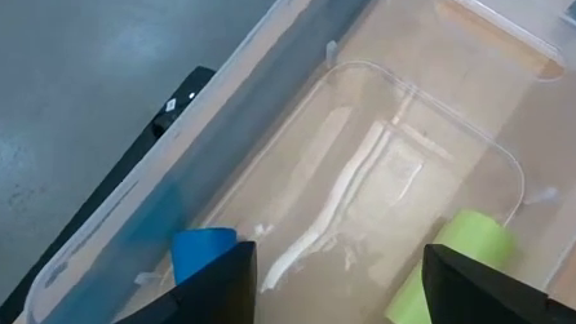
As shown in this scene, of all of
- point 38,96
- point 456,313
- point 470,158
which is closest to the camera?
point 456,313

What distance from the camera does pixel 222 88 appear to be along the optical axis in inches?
6.85

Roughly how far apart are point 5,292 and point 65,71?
64.5cm

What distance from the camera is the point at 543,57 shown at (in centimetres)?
22.7

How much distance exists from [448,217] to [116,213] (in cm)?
15.4

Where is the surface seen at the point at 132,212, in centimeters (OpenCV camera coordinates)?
(-6.1, 2.0, 16.3)

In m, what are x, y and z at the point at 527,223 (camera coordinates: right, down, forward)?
(0.119, 0.031, 0.204)

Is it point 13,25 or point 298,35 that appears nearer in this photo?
point 298,35

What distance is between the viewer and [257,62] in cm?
19.0

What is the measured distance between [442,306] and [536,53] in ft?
0.63

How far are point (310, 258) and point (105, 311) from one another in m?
0.10

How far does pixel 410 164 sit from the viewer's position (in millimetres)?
216

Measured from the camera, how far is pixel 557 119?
21.8 cm

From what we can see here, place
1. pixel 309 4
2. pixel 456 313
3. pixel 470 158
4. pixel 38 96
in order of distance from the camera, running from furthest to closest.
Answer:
1. pixel 38 96
2. pixel 470 158
3. pixel 309 4
4. pixel 456 313

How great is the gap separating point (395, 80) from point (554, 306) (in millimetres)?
175

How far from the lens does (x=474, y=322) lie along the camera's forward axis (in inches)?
3.04

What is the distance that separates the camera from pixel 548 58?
0.23 meters

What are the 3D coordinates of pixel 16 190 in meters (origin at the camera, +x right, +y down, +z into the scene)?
(-0.763, 0.080, 1.169)

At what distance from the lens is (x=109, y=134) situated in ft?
3.93

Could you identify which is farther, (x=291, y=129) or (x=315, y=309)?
(x=291, y=129)

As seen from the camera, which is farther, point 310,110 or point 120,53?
point 120,53

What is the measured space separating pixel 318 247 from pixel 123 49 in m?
1.23

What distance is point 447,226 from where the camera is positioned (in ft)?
0.61
